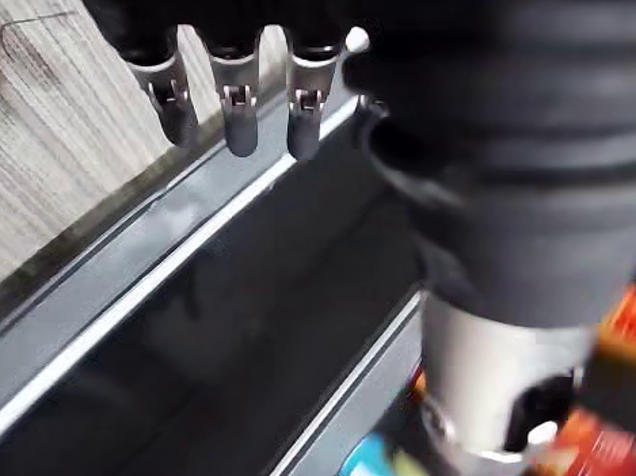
I need to know: is pixel (x=45, y=83) over 40 inches from the camera? Reply YES or NO.
NO.
What's the z-distance of pixel (x=6, y=335) from the camera? Measure in inches.
Around 17.6 inches.
Is the distance from the camera to pixel (x=105, y=140) greater than the distance to pixel (x=77, y=261)? Reply YES or NO.
YES.
Is pixel (x=223, y=231) less than 35 inches away from where the picture was taken? Reply YES or NO.
YES.
If I'm looking through this camera, how far away is pixel (x=16, y=231)? Measure in inches.
Around 21.2 inches.
How far back from the lens is pixel (x=16, y=38)? Measure in inches.
Around 19.5 inches.
